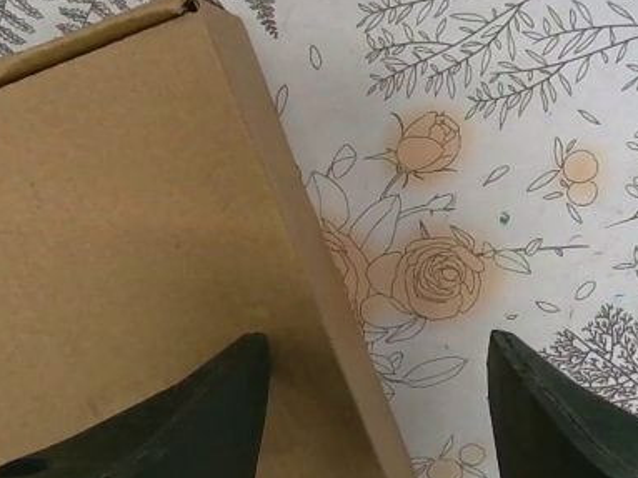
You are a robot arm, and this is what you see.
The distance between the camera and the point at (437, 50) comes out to eighteen centimetres.
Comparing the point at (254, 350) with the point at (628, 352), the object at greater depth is the point at (628, 352).
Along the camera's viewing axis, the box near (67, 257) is fifteen centimetres out.
